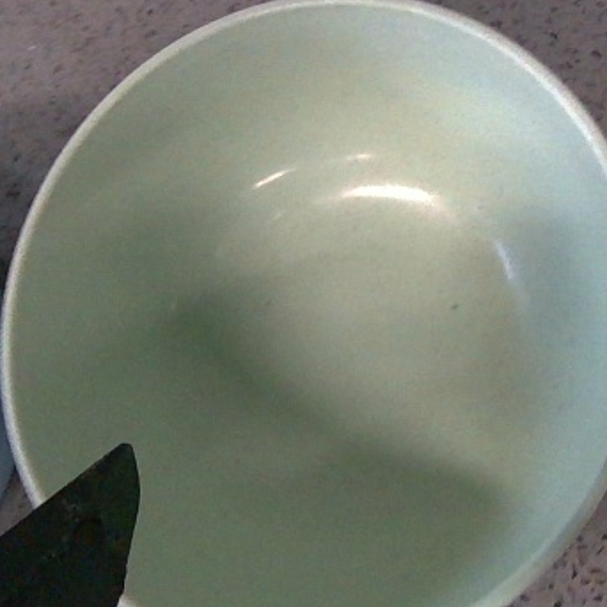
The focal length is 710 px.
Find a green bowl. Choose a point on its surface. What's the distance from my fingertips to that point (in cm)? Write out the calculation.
Where the fingertips would meet: at (409, 463), depth ≈ 10.0 cm
Green bowl: at (331, 265), depth ≈ 18.4 cm
Ahead = object depth - fingertip depth = 18.4 - 10.0 = 8.4 cm
Right of the fingertips ≈ -1.4 cm
Down from the fingertips ≈ -3.3 cm
Total distance = √(ahead² + right² + down²) = √(8.4² + (-1.4)² + (-3.3)²) = 9.1 cm
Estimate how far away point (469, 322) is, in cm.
17.5
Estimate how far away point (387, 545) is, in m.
0.158
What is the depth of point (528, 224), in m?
0.157
